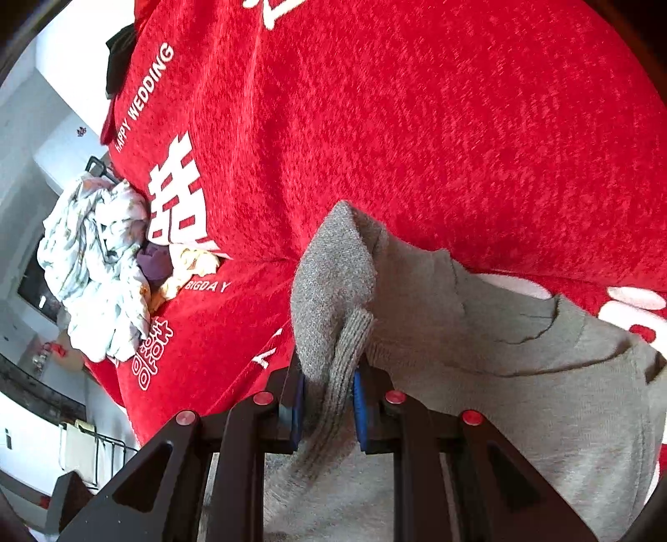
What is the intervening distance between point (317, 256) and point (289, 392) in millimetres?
57

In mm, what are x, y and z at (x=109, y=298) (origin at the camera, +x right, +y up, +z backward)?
(-624, -40, -541)

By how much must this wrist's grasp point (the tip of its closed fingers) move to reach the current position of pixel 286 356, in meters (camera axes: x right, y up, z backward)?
(-0.052, -0.054, -0.181)

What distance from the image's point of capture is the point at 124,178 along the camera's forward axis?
568mm

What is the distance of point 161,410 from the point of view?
353mm

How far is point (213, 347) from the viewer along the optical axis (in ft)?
1.267

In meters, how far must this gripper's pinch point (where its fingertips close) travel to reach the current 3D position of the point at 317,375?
0.040

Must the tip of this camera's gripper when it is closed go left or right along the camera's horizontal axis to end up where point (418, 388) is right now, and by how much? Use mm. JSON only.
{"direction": "right", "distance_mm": 53}

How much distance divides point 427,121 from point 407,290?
11.5cm

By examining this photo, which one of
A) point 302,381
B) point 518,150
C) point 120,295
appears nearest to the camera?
point 302,381

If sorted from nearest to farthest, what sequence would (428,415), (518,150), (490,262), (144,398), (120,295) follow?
(428,415), (518,150), (490,262), (144,398), (120,295)

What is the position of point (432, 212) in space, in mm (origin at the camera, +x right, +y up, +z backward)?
(84, 57, -186)

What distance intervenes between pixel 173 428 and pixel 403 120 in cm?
20.3

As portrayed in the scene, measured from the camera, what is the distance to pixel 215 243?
0.413 m

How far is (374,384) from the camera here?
8.3cm

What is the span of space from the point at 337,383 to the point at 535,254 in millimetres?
193

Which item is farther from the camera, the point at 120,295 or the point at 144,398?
the point at 120,295

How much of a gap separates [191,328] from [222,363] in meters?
0.132

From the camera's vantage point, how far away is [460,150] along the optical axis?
0.136m

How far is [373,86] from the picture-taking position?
0.456ft

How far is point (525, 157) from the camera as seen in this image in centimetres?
11.0

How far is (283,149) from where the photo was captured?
9.25 inches

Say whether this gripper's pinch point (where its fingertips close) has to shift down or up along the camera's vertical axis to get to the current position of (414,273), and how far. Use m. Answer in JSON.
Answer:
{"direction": "up", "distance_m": 0.044}

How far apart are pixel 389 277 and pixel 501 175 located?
0.105 m

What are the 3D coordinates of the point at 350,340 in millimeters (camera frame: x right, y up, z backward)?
(9, -21, -93)

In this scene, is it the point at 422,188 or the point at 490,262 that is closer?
the point at 422,188

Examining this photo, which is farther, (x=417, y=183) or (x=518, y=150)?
(x=417, y=183)
